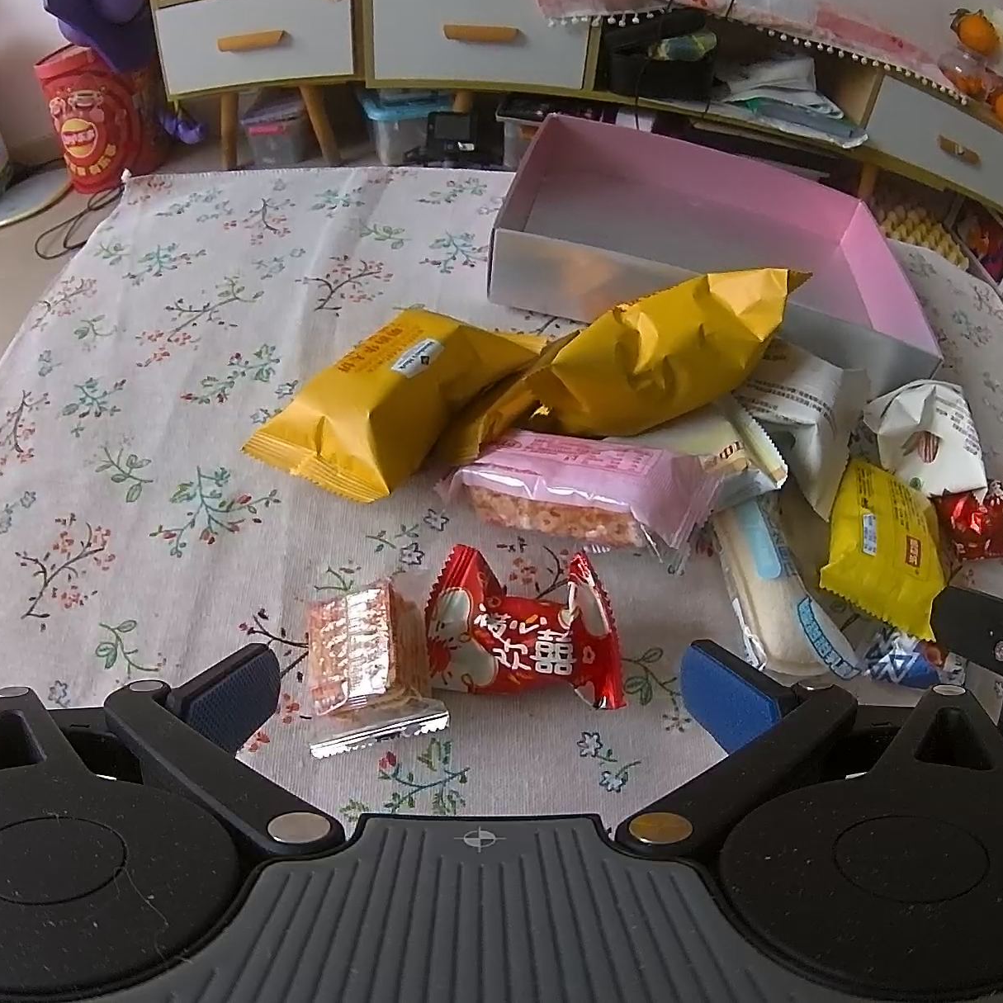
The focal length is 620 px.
- Set the gripper width for the pink snack bar: how wide is it? Reply in plain English.
- 1.4 inches or so.
- What is the maximum extent of the pink snack bar? Reply in plain English.
- Probably 3.6 inches.
- Is the red candy packet at pixel 977,527 or the pink box at pixel 611,215 the nearer one? Reply in plain English.
- The nearer one is the red candy packet.
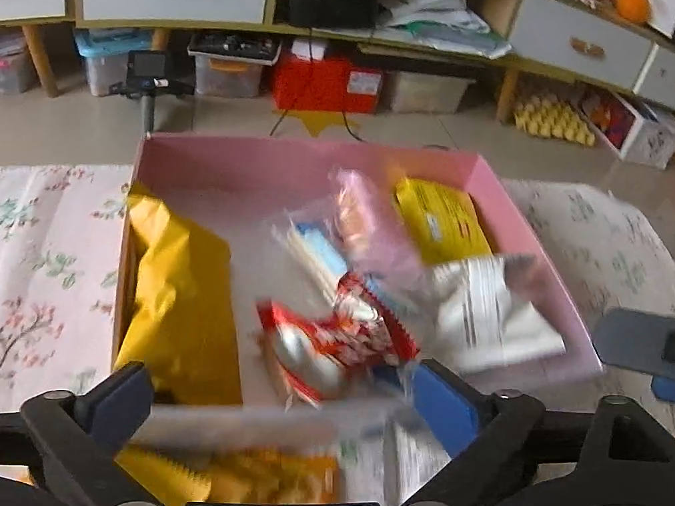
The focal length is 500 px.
- What is the maximum extent of the red box at pixel 303,85? Reply in plain English.
- Probably 9.3 inches.
- Is the red box at pixel 303,85 or the large yellow bag at pixel 181,331 the nearer one? Reply in plain English.
- The nearer one is the large yellow bag.
